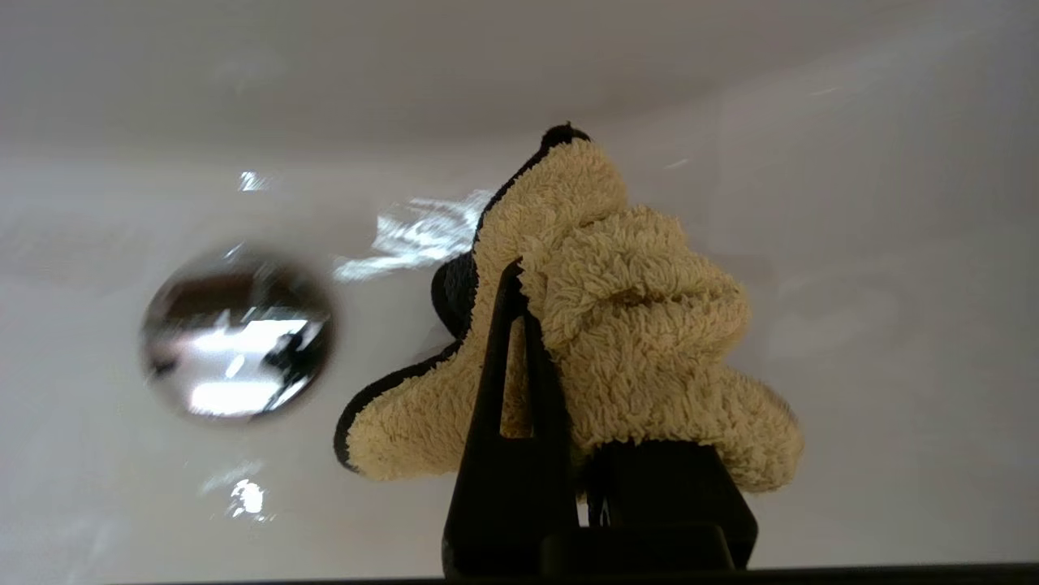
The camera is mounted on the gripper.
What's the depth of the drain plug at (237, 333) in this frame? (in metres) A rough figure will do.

about 0.21 metres

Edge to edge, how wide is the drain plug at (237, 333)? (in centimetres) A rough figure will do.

about 7 centimetres

